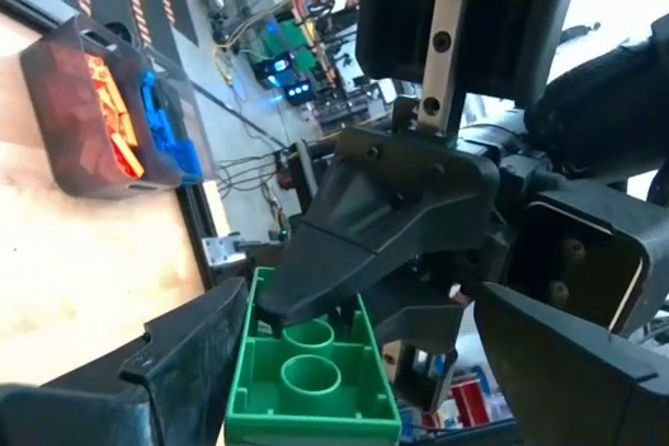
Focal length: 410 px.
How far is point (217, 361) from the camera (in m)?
0.086
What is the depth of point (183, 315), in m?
0.083
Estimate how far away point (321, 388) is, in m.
0.091
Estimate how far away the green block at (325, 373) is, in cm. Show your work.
Physical span ~ 3.3 cm
Edge pixels: (239, 356), (389, 386)
Apparent span = sqrt((389 - 239)**2 + (386 - 356)**2) = 153 px
Distance from the camera = focal length * physical span / apparent span = 410 * 3.3 / 153 = 8.8 cm
